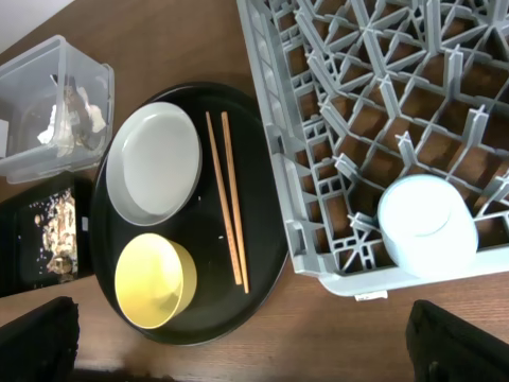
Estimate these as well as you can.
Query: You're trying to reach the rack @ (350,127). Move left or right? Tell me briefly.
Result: In this image, the rack @ (350,127) sits on the gripper's right.
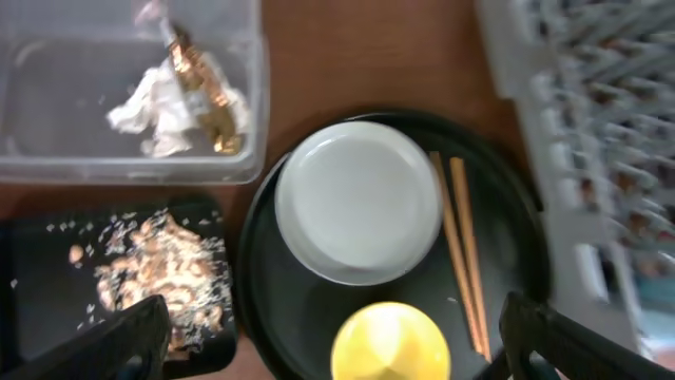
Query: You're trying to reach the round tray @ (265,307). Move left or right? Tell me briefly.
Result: In this image, the round tray @ (265,307) sits on the gripper's left.
